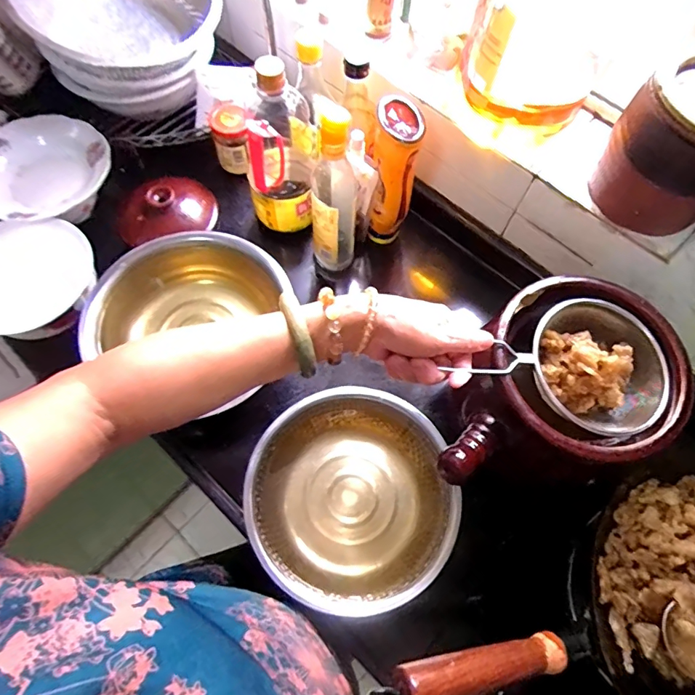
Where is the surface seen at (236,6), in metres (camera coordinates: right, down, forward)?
(-0.185, -0.569, 0.777)

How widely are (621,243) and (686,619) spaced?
1.351ft

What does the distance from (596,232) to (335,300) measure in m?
0.395

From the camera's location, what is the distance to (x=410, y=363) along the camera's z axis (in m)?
0.417

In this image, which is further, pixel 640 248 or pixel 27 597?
pixel 640 248

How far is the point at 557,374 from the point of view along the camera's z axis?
18.87 inches

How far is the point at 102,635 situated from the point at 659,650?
0.542 metres

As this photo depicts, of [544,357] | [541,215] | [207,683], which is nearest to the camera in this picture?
[207,683]

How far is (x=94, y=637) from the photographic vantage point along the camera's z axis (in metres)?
0.215

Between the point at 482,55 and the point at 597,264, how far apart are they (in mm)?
296

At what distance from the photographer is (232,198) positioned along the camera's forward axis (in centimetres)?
78.2

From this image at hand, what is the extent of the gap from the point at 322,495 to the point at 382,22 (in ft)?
2.157

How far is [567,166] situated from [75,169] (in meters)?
0.718

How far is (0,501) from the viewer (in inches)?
9.70

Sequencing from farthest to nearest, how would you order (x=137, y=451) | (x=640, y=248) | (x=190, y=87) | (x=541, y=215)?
(x=137, y=451), (x=190, y=87), (x=541, y=215), (x=640, y=248)

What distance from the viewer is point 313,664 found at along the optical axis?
348 mm

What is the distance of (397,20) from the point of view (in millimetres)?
670

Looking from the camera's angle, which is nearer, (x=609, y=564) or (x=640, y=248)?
(x=609, y=564)

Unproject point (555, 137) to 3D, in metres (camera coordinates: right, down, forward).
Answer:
(0.268, -0.271, 0.601)

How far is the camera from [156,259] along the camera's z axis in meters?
0.645

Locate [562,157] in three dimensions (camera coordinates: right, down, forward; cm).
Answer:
(27.5, -24.3, 59.7)

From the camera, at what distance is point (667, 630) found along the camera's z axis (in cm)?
46.2

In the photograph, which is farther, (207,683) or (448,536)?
(448,536)
